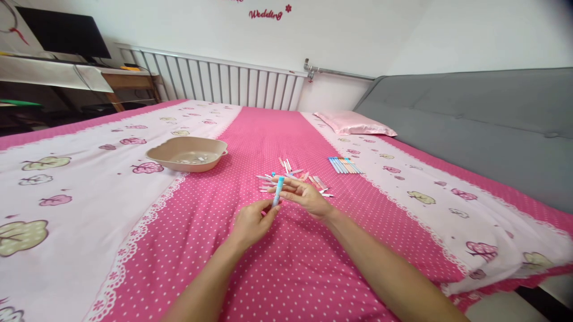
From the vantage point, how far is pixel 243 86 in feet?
5.223

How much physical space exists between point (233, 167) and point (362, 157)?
67.3cm

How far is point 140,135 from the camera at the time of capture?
25.94 inches

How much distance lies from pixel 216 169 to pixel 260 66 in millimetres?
1630

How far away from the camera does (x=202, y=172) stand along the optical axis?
47.9 cm

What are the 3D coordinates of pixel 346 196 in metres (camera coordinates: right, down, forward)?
(0.218, 0.147, 0.461)

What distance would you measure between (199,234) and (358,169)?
653 millimetres

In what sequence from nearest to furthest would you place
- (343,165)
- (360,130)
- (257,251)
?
(257,251)
(343,165)
(360,130)

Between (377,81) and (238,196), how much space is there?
6.749ft

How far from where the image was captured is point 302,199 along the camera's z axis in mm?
264

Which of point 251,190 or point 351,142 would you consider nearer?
point 251,190

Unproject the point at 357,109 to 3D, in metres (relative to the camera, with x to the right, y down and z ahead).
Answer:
(0.946, -0.862, 1.716)

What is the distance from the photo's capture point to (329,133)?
111.5 centimetres

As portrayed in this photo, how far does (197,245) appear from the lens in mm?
270

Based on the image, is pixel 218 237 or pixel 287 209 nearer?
pixel 218 237

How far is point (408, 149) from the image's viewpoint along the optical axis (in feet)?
3.183

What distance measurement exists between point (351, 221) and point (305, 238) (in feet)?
0.414

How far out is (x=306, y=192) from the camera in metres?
0.279

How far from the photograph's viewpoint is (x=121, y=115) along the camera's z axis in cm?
86.5

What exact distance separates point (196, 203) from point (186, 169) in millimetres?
184

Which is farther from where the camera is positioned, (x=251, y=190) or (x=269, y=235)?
(x=251, y=190)

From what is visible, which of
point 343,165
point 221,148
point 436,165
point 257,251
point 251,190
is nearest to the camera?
point 257,251

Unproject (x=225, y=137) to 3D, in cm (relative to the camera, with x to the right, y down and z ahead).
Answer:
(-29.3, -18.2, 76.6)
